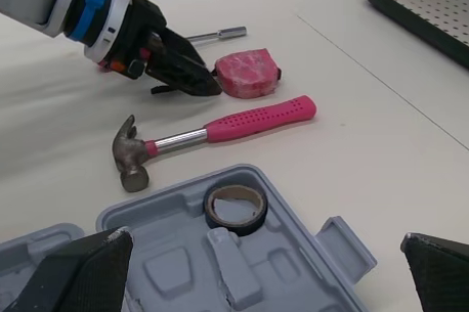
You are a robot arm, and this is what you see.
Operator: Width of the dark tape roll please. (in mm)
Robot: approximately 44mm
